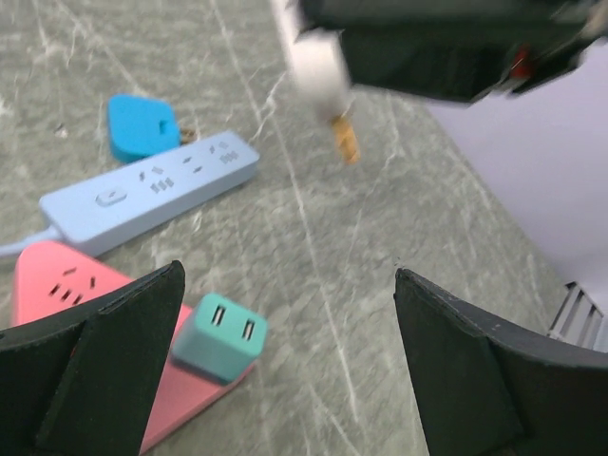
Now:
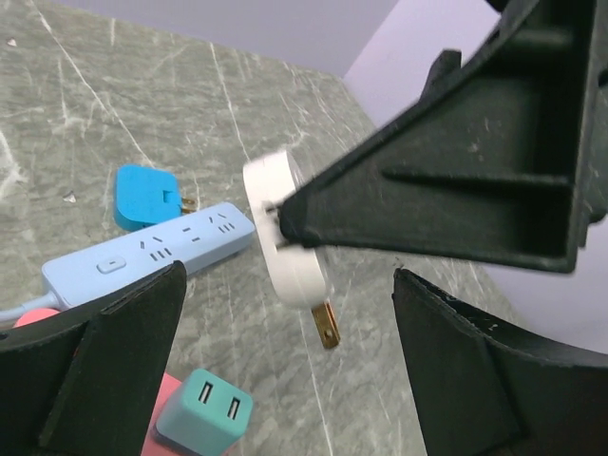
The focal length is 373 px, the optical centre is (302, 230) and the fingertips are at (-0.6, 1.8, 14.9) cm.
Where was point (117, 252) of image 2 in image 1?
[116, 183]
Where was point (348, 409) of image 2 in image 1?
[362, 335]
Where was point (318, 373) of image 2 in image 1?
[331, 302]
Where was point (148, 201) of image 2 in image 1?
[144, 133]
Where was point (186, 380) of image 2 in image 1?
[198, 304]
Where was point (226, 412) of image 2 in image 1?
[241, 334]
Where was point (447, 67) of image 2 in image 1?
out of view
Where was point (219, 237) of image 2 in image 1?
[222, 167]
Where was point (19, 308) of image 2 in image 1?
[21, 242]
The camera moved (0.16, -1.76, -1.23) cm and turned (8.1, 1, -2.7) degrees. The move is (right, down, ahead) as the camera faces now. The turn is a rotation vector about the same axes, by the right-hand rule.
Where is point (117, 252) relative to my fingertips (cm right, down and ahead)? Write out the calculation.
Match in image 1: (116, 183)
Lens distortion: small
Corrected for the turn = (116, 183) rotated by (-8.1, -1, 2.7) degrees = (111, 227)
Shift in y = 227 − 252 = -25 px
Pixels from centre = 227 − 230 = -3 px
Depth = (focal length × move down − pixels from centre × move ahead) ÷ shift = (373 × (-1.76) − (-3) × (-1.23)) ÷ (-25) = (-656.48 − 3.69) ÷ (-25) = -660.17 ÷ (-25) = 26.4 cm
Right of the camera = (x − centre x) × depth ÷ focal length = (117 − 302) × 26.4 ÷ 373 = -13.1 cm
Down from the camera = (y − centre y) × depth ÷ focal length = (252 − 230) × 26.4 ÷ 373 = 1.6 cm
From the fingertips = (right, down, depth) − fingertips = (-13.1, 1.6, 26.4) − (-0.6, 1.8, 14.9) = (-12.5, -0.2, 11.5) cm
Between the fingers? no
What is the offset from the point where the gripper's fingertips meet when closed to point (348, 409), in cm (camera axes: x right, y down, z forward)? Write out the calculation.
Match in image 1: (362, 335)
Lens distortion: small, but the point shifts too little to triangulate reliably
Depth ≈ 33.6 cm
Right of the camera ≈ 4.1 cm
Down from the camera ≈ 16.3 cm
From the fingertips = (right, down, depth) − fingertips = (4.1, 16.3, 33.6) − (-0.6, 1.8, 14.9) = (4.7, 14.5, 18.7) cm
Between the fingers? no
